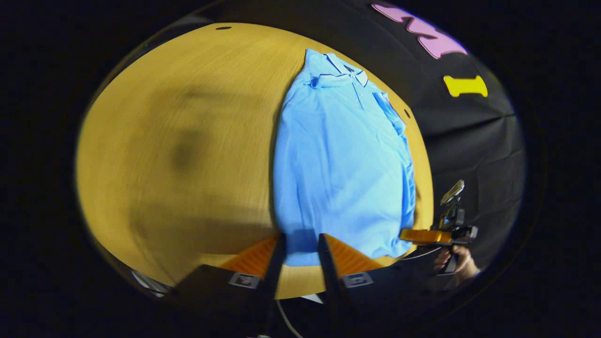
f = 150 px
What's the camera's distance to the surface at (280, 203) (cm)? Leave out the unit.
14.3
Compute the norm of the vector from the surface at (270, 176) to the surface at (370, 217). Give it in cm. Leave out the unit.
16.2
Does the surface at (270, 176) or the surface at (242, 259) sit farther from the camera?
surface at (270, 176)
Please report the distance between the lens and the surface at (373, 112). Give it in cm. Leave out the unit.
31.1
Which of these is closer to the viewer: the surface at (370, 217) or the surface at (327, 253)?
surface at (327, 253)
